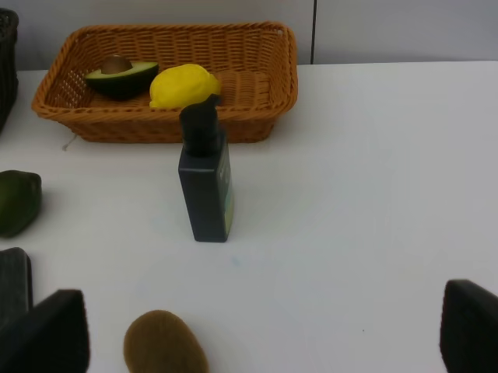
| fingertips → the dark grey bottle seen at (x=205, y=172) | 26.5 cm |
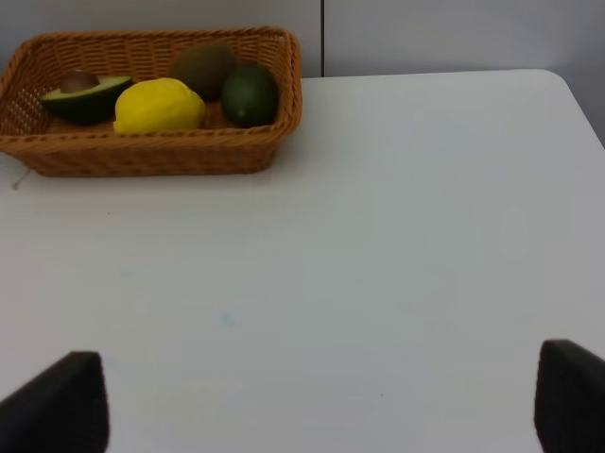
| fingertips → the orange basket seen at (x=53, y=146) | 44.9 cm |
